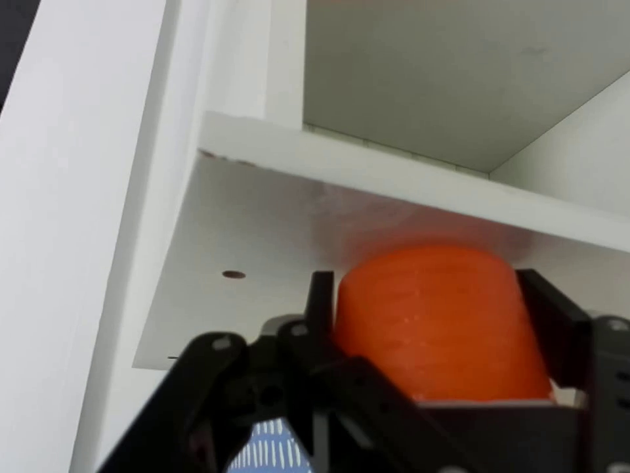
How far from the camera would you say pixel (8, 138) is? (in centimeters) approximately 43.6 cm
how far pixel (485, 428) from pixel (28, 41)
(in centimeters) approximately 55.5 cm
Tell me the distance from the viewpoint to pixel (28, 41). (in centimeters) approximately 48.6 cm
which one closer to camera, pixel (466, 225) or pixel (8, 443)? pixel (466, 225)
